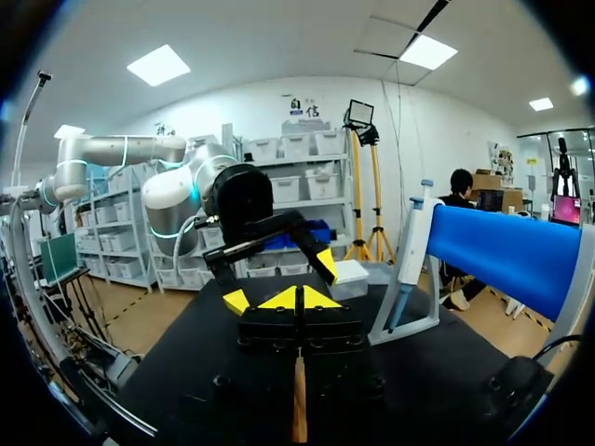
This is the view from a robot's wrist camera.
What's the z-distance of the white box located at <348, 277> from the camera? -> 0.49 m.
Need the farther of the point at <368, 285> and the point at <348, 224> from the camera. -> The point at <348, 224>.
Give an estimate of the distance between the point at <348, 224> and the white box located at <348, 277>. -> 1.76 m.
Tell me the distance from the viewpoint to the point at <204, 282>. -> 1.88 m.
